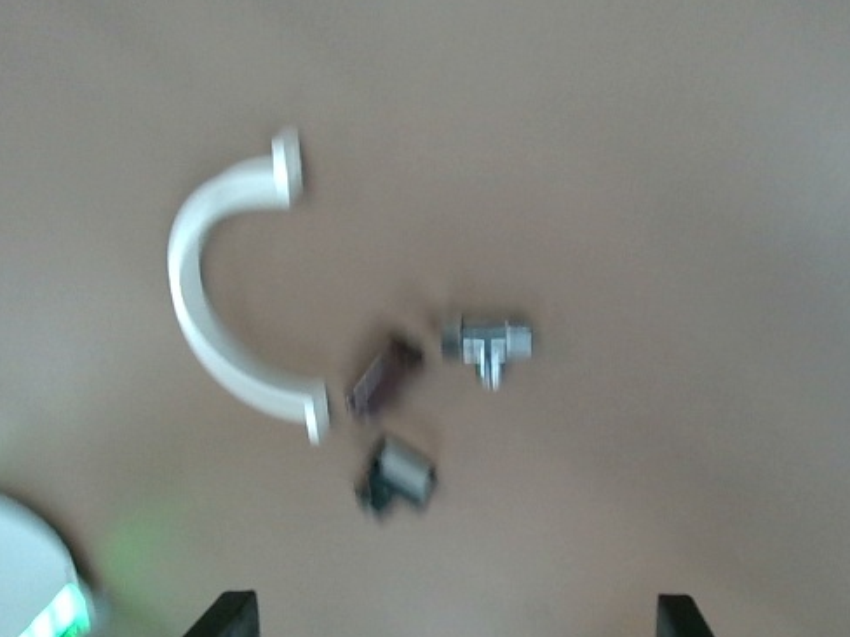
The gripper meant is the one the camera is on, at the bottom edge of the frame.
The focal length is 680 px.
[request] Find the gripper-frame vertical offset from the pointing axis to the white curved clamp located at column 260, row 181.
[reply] Up: 0.156 m
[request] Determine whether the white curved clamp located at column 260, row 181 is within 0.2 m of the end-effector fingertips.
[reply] No
